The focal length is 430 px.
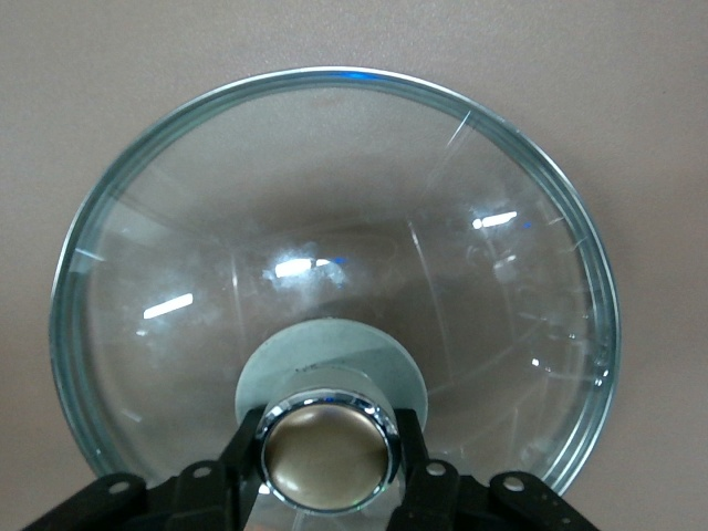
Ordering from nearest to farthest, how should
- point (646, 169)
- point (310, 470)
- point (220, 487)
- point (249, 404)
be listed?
point (220, 487), point (310, 470), point (249, 404), point (646, 169)

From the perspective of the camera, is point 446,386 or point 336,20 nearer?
point 336,20

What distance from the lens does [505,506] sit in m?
0.100

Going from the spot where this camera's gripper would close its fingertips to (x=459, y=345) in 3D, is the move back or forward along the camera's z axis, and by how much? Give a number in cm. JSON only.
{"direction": "forward", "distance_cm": 2.3}

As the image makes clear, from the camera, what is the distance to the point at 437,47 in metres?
0.158

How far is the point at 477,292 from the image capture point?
0.181 meters

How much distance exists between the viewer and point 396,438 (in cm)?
13.1

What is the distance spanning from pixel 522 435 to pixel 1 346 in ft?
0.786

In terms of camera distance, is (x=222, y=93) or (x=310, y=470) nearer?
(x=310, y=470)

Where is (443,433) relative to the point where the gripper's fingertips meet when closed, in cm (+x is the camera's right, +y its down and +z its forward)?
(5.0, 1.4, 3.5)

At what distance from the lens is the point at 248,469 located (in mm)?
132

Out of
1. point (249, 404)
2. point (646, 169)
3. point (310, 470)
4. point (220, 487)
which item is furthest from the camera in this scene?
point (646, 169)

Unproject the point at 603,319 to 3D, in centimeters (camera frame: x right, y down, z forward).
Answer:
(10.4, 2.1, 17.9)

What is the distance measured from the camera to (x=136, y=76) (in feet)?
0.525

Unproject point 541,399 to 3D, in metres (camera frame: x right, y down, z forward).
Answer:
(0.083, 0.059, 0.193)

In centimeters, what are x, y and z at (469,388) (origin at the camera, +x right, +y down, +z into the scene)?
(5.1, 5.3, 19.3)

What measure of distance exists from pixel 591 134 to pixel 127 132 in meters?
0.181

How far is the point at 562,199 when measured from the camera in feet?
0.556

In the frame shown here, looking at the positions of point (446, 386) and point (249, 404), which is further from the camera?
point (446, 386)

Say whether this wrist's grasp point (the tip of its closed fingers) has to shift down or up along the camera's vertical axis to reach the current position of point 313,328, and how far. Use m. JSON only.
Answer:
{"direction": "up", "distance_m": 0.042}

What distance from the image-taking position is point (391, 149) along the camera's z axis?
166 millimetres

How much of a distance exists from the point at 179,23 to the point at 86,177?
7.0cm

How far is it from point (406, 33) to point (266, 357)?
0.420ft

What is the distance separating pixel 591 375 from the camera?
0.187 meters

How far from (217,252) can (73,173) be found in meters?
0.065

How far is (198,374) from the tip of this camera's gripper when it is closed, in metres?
0.066

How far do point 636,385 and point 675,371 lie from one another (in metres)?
0.018
